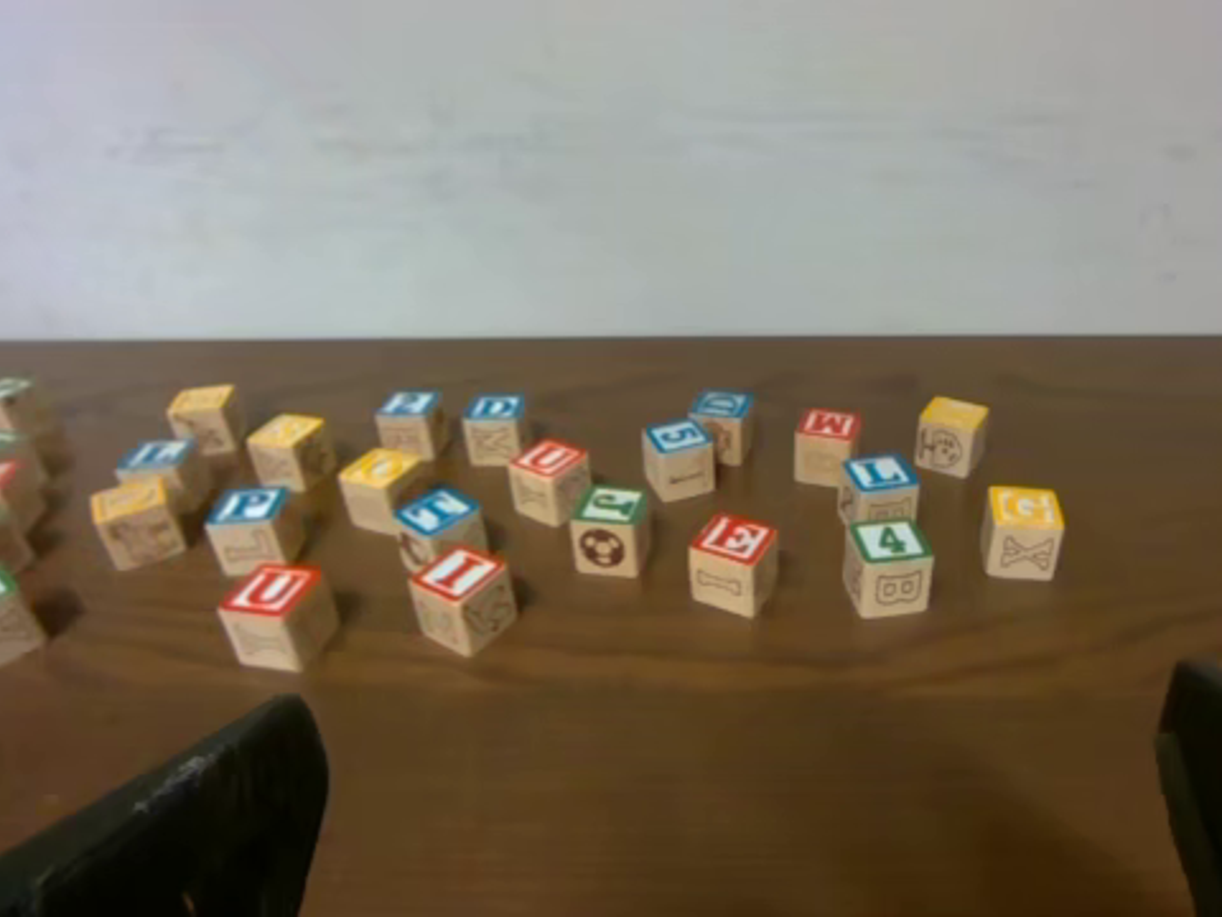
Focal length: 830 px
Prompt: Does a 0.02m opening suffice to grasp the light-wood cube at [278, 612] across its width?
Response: nope

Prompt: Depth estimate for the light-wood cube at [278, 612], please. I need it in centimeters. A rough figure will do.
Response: 32cm

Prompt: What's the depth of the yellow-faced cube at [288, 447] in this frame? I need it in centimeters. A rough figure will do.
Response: 44cm

